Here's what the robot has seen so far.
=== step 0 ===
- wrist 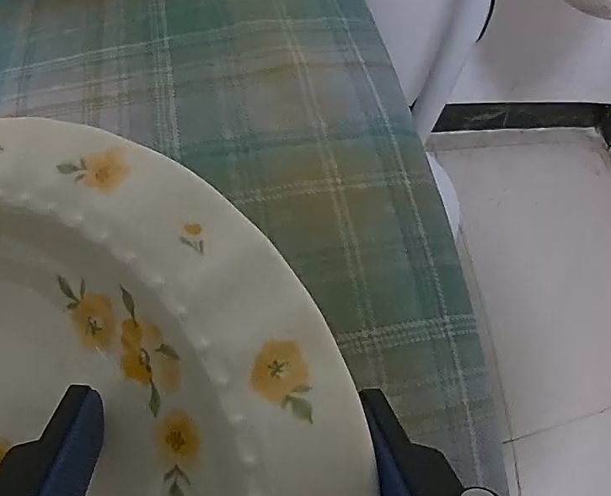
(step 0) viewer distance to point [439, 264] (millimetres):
160
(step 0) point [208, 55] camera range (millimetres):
189
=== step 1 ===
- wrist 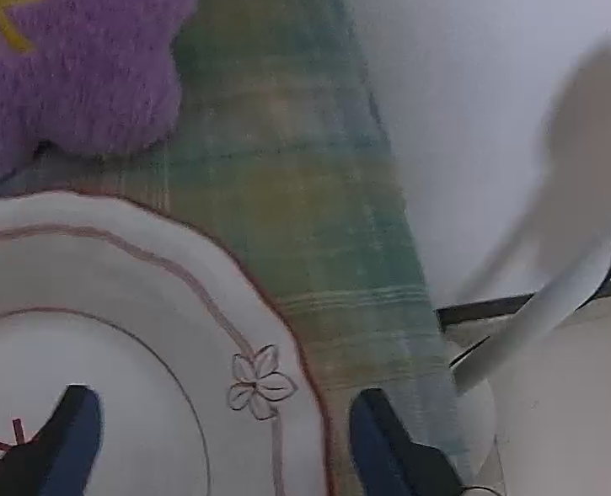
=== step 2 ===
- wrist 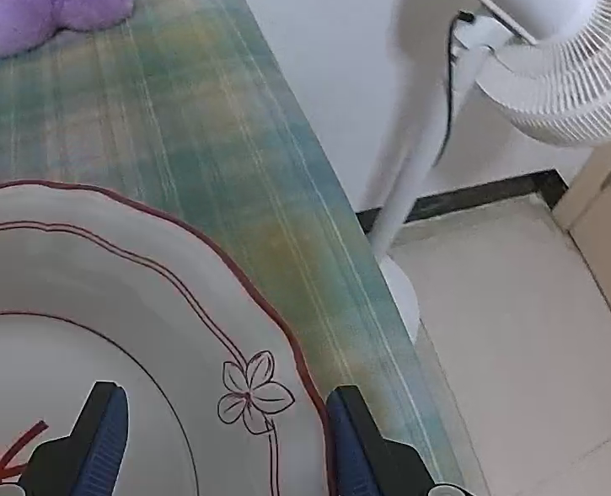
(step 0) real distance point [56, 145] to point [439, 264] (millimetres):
116
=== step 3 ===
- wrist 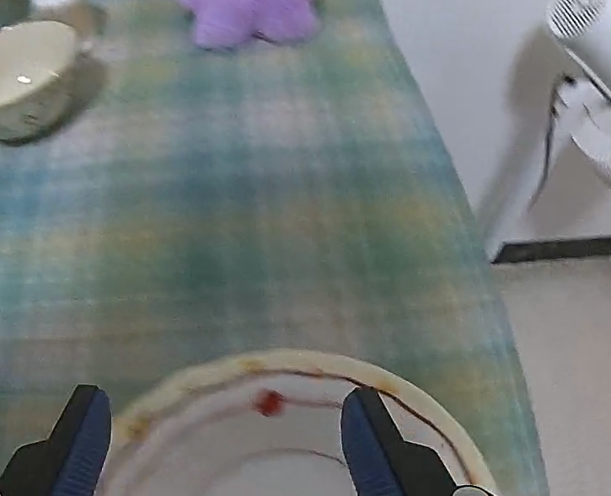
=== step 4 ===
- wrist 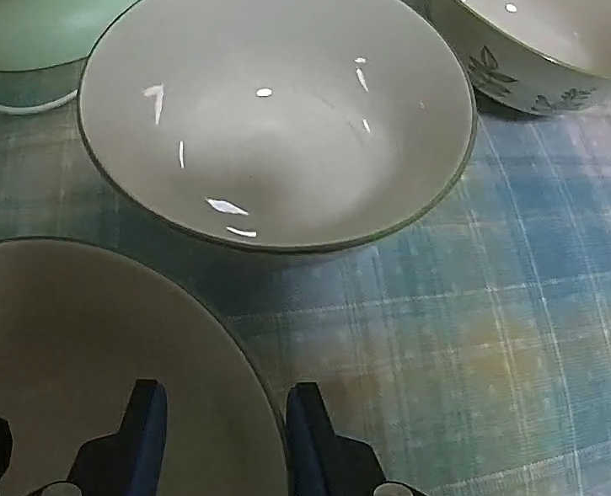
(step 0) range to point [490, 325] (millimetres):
918
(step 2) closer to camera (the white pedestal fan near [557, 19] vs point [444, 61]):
white pedestal fan near [557, 19]
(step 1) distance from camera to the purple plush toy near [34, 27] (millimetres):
151
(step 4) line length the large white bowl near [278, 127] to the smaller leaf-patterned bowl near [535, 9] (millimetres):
167
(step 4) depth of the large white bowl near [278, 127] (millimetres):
205
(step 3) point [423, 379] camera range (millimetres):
295
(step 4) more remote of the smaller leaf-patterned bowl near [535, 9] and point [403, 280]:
smaller leaf-patterned bowl near [535, 9]
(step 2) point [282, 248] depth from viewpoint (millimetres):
263
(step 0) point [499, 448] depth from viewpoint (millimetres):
139
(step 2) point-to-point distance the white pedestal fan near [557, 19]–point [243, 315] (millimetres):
477
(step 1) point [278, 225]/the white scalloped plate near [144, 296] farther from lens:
point [278, 225]
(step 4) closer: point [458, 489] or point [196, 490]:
point [196, 490]
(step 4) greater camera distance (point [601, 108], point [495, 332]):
point [601, 108]
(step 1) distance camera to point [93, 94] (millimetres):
173
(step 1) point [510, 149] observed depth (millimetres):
507
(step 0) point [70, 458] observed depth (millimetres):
87
